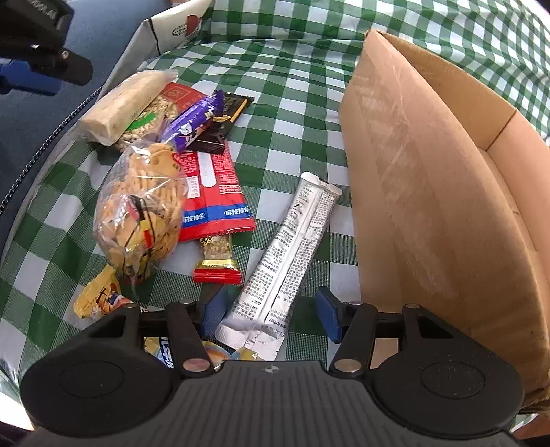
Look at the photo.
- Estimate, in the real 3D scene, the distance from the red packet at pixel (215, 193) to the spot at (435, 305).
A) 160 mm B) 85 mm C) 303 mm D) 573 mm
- A)
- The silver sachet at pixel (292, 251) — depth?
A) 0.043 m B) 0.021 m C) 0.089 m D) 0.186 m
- D)
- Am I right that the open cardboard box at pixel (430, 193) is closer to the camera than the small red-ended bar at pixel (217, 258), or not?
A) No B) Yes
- B)
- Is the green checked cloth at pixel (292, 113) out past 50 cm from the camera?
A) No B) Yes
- A)
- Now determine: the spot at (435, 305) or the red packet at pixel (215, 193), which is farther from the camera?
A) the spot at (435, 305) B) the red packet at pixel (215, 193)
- B)
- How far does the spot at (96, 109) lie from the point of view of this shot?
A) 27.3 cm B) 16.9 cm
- B)
